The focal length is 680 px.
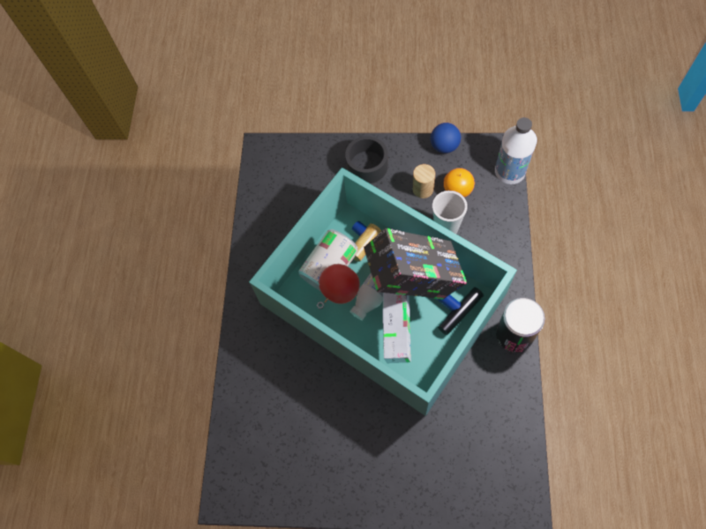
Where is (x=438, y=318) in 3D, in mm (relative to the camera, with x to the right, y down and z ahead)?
(170, 108, 1360)

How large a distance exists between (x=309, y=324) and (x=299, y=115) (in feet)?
4.985

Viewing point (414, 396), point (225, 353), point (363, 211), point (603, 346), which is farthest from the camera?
point (603, 346)

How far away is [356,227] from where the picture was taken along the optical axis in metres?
1.425

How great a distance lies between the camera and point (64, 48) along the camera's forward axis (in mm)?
2143

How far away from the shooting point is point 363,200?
1.412 meters

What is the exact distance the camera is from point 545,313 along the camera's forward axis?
7.373 feet

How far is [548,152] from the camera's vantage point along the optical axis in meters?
2.491

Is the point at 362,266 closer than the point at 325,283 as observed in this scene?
No

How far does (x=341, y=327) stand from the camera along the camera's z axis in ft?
4.473

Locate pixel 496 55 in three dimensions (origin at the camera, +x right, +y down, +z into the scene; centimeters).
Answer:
(56.3, -81.9, 267.9)

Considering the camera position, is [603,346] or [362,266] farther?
[603,346]

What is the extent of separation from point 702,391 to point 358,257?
135.8 cm

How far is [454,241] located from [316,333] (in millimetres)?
317

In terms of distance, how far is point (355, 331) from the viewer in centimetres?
135.9

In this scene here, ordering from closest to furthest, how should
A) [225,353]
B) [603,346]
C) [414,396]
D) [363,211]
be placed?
[414,396] → [225,353] → [363,211] → [603,346]

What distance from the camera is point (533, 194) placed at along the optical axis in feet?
7.960

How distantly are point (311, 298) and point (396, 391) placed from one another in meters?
0.265

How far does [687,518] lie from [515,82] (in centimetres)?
161.4

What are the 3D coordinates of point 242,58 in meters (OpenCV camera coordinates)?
(-0.445, -0.827, 2.741)

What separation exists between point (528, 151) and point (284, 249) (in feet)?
1.718

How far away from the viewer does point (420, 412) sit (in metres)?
1.287
